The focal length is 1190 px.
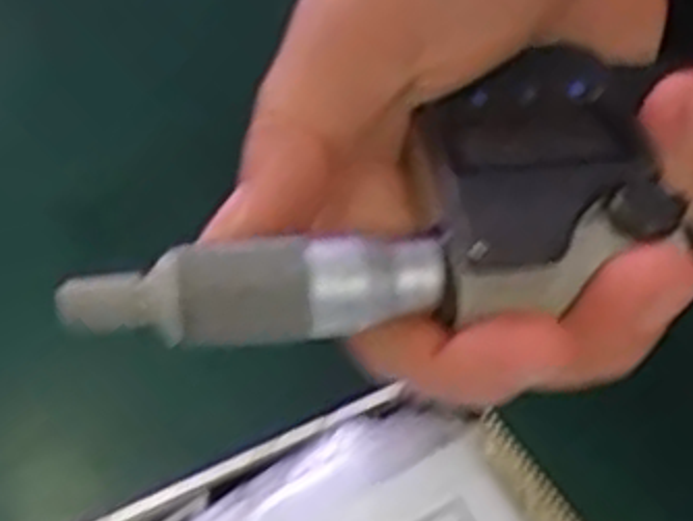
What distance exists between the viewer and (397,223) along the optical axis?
0.236 m

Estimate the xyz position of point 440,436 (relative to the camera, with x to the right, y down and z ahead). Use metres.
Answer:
(0.019, 0.036, 0.246)

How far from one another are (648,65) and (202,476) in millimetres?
156

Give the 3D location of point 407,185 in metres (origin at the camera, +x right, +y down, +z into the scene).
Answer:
(0.012, -0.015, 0.239)

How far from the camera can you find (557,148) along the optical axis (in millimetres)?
225

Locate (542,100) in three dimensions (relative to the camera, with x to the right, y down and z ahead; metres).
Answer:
(0.037, -0.031, 0.234)

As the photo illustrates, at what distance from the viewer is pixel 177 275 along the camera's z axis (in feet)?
0.681

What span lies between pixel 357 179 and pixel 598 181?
0.151 feet

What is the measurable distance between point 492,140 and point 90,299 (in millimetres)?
81

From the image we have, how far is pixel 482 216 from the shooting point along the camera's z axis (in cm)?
21.3

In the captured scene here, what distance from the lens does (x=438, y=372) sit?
0.707ft

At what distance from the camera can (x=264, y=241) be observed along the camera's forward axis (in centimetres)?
21.6

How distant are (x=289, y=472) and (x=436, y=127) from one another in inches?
3.14

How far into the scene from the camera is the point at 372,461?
24.4cm

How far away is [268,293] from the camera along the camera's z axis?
0.210m

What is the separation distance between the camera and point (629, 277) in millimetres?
213
